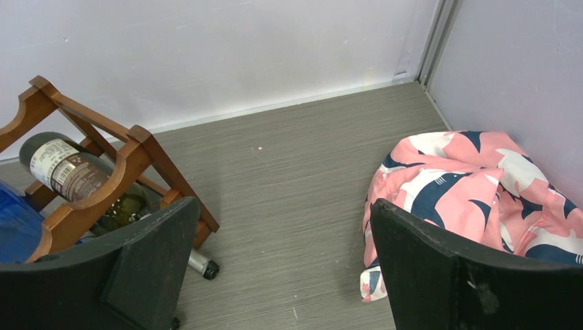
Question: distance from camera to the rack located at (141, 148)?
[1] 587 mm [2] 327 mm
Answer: [2] 327 mm

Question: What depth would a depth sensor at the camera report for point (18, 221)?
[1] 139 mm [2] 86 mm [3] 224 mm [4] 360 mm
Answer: [4] 360 mm

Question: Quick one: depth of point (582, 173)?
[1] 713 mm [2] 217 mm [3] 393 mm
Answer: [3] 393 mm

